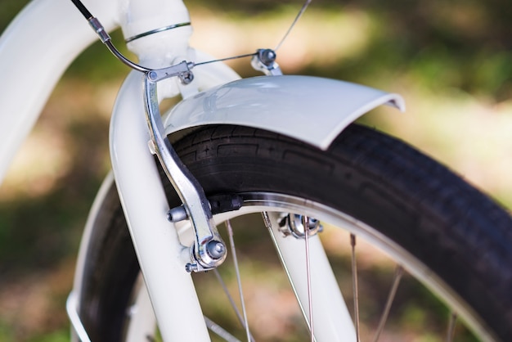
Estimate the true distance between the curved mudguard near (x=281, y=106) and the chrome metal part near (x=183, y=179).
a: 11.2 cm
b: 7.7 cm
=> b
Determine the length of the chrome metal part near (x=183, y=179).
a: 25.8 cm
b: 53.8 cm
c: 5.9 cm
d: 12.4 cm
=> d
